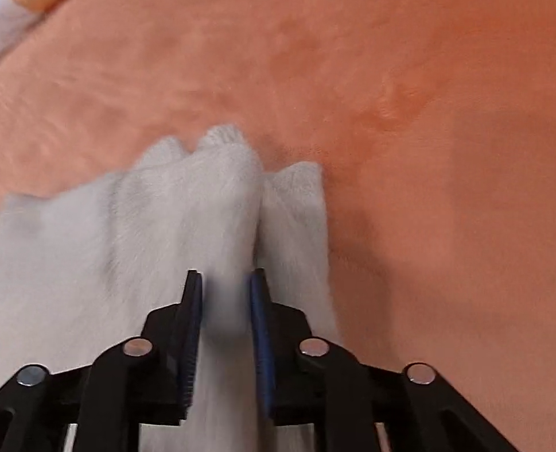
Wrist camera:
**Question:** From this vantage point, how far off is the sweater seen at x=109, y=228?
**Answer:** 6.4 inches

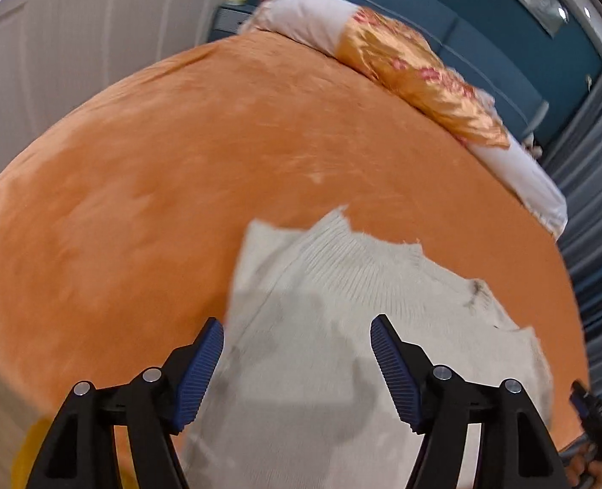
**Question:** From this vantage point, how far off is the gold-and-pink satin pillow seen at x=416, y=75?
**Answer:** 28.5 inches

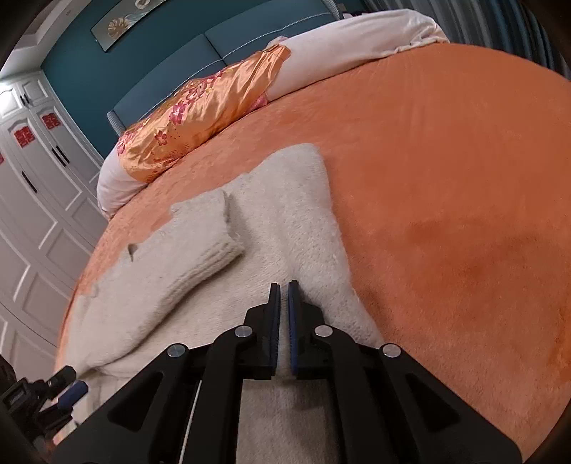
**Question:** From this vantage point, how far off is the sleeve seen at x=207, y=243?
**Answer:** 6.3 inches

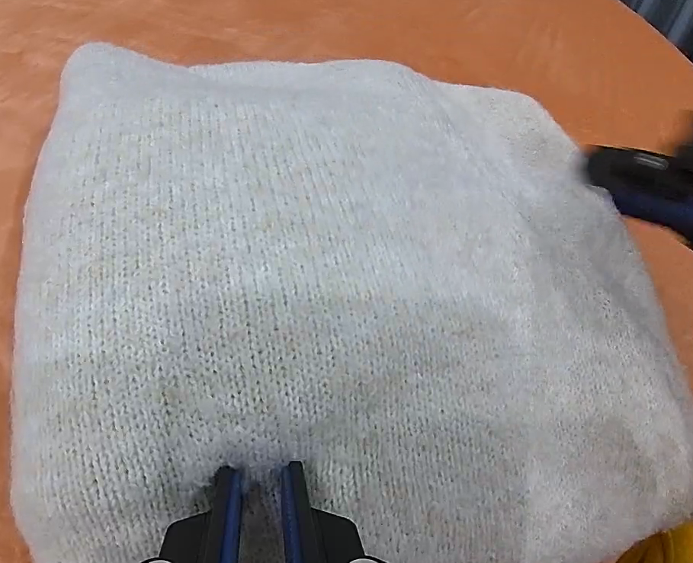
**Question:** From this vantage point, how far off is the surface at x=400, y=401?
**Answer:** 4.9 inches

